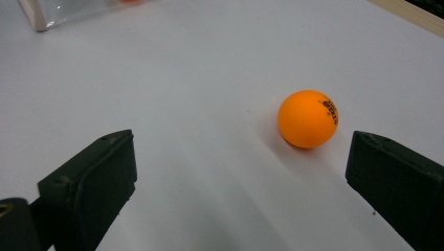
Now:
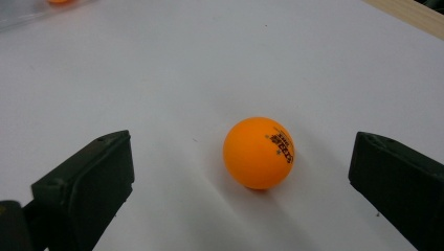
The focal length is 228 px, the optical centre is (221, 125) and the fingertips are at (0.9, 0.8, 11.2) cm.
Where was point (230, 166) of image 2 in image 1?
[284, 128]
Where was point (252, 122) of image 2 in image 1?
[304, 94]
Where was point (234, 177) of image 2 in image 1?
[286, 137]
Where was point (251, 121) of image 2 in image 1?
[302, 93]
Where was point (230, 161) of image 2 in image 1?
[285, 123]
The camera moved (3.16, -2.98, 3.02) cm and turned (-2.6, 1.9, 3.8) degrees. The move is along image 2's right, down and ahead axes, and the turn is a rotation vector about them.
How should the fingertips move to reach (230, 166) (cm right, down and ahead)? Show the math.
In image 1: (284, 128)
Lens distortion: small
Without the rotation = (284, 128) rotated by (2.6, -1.9, -3.8) degrees = (276, 114)
Parallax in y = 114 - 166 = -52 px
Pixels from centre = 114 - 125 = -11 px
Depth = (focal length × move down - pixels from centre × move ahead) / parallax = (228 × (-2.98) - (-11) × 3.02) / (-52) = (-679.44 - (-33.22)) / (-52) = -646.22 / (-52) = 12.4 cm
Right of the camera = (x - centre x) × depth / focal length = (230 - 221) × 12.4 / 228 = 0.5 cm
Down from the camera = (y - centre y) × depth / focal length = (166 - 125) × 12.4 / 228 = 2.2 cm
Offset = (right, down, depth) - fingertips = (0.5, 2.2, 12.4) - (0.9, 0.8, 11.2) = (-0.4, 1.4, 1.2) cm
Is that point where the fingertips would close? maybe
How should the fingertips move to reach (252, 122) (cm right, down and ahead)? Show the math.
In image 1: (304, 94)
Lens distortion: small
Without the rotation = (304, 94) rotated by (2.6, -1.9, -3.8) degrees = (294, 79)
Parallax in y = 79 - 122 = -43 px
Pixels from centre = 79 - 125 = -46 px
Depth = (focal length × move down - pixels from centre × move ahead) / parallax = (228 × (-2.98) - (-46) × 3.02) / (-43) = (-679.44 - (-138.92)) / (-43) = -540.52 / (-43) = 12.6 cm
Right of the camera = (x - centre x) × depth / focal length = (252 - 221) × 12.6 / 228 = 1.7 cm
Down from the camera = (y - centre y) × depth / focal length = (122 - 125) × 12.6 / 228 = -0.2 cm
Offset = (right, down, depth) - fingertips = (1.7, -0.2, 12.6) - (0.9, 0.8, 11.2) = (0.8, -1.0, 1.4) cm
Is that point where the fingertips would close? no
